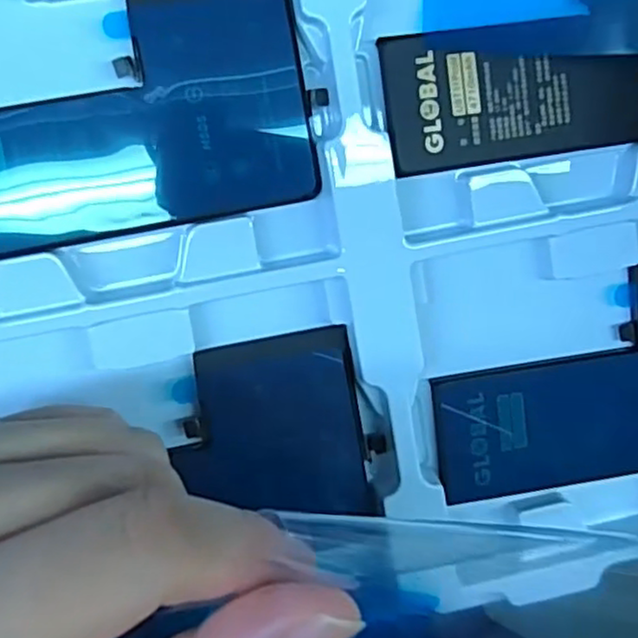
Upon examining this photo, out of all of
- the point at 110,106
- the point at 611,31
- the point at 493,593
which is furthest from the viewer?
the point at 493,593

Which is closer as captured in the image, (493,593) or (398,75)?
(398,75)

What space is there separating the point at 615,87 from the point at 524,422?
10.4 centimetres

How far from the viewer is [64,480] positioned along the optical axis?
12.9 centimetres

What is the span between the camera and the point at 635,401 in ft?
0.720

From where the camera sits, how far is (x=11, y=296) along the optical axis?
176mm

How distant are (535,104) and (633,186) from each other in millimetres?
39

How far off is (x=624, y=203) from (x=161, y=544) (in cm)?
16.1

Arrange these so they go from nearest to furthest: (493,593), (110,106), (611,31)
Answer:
1. (110,106)
2. (611,31)
3. (493,593)

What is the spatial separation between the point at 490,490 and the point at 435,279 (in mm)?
65

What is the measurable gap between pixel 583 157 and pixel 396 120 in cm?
6.0

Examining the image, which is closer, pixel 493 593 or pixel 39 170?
pixel 39 170

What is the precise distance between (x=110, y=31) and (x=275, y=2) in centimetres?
4.6

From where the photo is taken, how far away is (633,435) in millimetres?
219

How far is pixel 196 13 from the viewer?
17.1 centimetres

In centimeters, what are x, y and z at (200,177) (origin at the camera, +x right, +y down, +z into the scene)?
(-3.3, -4.1, 18.0)

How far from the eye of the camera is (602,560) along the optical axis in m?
0.220

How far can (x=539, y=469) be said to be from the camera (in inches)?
8.50

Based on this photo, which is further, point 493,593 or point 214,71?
point 493,593

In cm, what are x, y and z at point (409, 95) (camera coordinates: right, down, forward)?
(2.5, -6.5, 18.6)

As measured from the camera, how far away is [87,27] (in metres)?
0.167

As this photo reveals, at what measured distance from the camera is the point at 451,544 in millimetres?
216

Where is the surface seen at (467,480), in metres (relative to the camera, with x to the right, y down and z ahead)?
(0.044, 0.046, 0.212)
